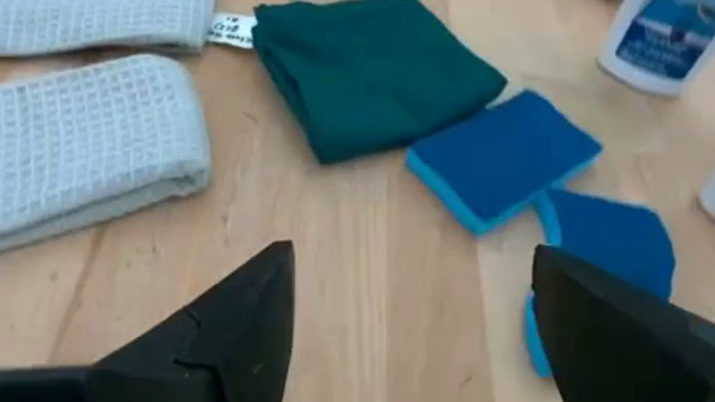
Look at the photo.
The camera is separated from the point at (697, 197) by 32.7 cm.
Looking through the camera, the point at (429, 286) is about 27.0 cm away.
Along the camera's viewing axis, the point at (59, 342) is 23.4 cm out.
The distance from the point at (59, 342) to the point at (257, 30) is 20.4 cm.
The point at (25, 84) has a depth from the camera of 29.0 cm.
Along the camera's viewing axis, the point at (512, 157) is 31.0 cm out.
